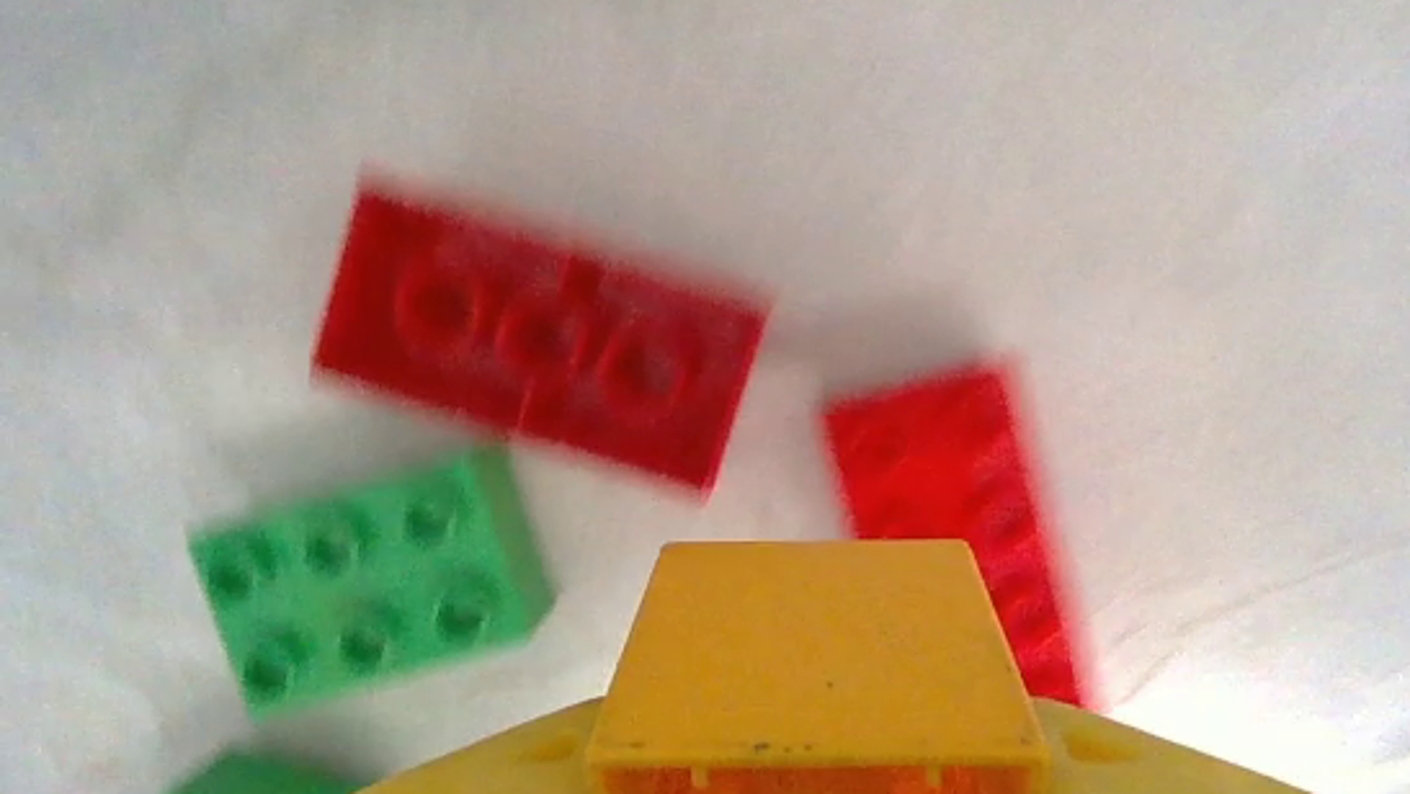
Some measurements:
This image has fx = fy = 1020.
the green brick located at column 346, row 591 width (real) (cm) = 3.0
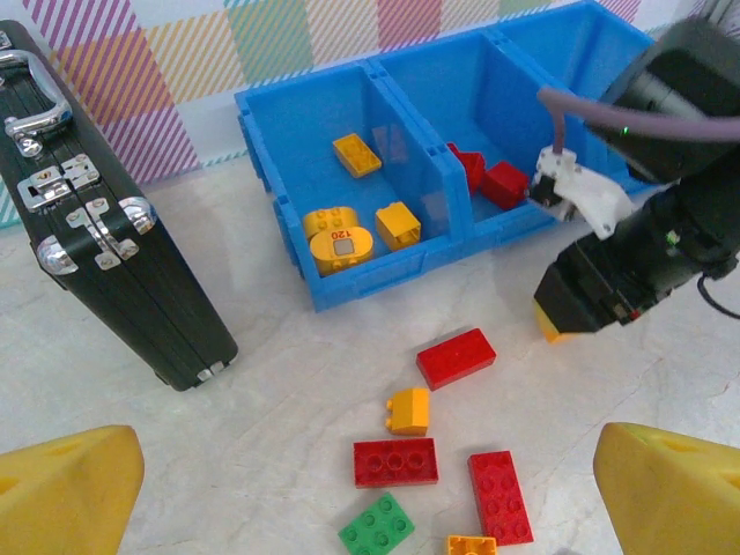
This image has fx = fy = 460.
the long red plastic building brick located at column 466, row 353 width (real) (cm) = 3.4
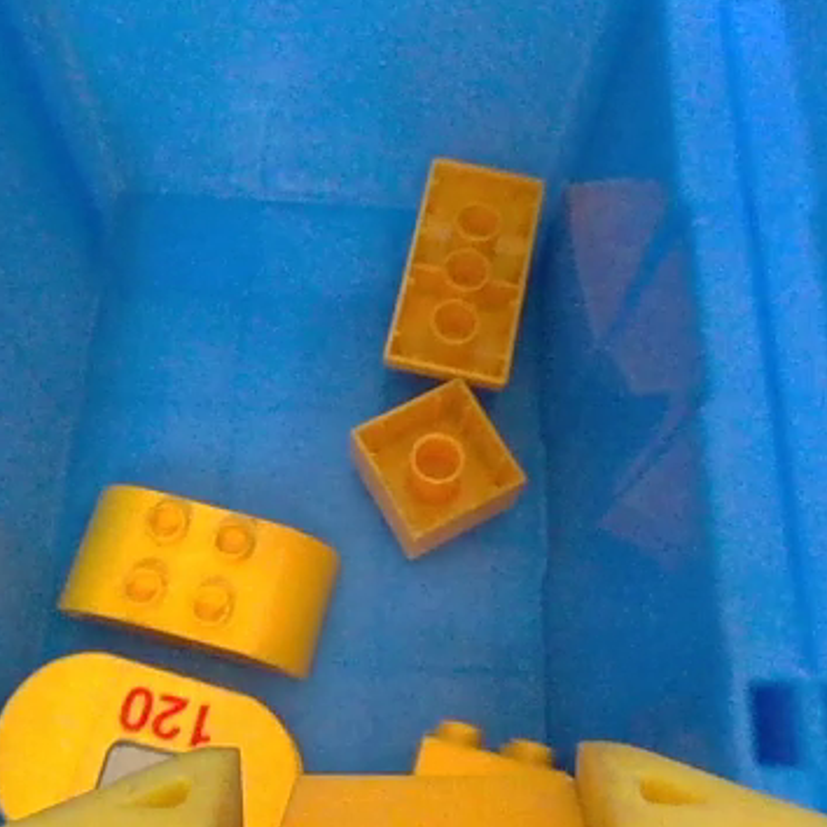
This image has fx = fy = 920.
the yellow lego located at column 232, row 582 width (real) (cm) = 3.1
